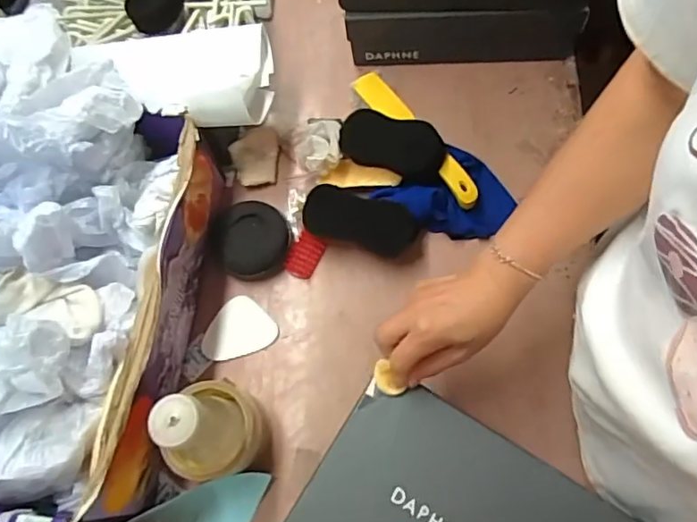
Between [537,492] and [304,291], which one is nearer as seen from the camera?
[537,492]

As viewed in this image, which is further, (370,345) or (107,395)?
(370,345)

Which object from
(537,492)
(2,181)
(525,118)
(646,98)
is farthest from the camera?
(525,118)

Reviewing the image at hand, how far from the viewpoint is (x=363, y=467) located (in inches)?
19.62

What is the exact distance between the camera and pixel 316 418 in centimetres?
60.1

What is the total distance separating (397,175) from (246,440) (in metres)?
0.339

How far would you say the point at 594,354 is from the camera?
1.309ft

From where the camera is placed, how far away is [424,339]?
1.517ft

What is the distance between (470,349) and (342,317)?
0.649 ft

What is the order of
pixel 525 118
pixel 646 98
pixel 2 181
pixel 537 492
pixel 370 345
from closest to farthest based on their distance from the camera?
1. pixel 646 98
2. pixel 537 492
3. pixel 2 181
4. pixel 370 345
5. pixel 525 118

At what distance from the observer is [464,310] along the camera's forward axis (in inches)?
18.32

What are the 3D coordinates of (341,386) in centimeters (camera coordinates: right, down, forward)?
(-0.6, 13.4, 61.1)

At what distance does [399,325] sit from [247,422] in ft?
0.574

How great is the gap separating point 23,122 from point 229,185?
26.5 cm

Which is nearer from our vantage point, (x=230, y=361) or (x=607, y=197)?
(x=607, y=197)

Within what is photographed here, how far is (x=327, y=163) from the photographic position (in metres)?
0.665

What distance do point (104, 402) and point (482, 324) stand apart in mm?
329

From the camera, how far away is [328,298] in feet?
2.142

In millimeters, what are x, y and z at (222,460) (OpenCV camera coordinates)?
(-115, 181, 525)

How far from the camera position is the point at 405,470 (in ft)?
1.621

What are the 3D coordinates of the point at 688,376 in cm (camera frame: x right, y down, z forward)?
(17.5, 5.9, 28.7)

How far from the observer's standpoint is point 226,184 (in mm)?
719

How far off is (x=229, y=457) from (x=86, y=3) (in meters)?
0.624
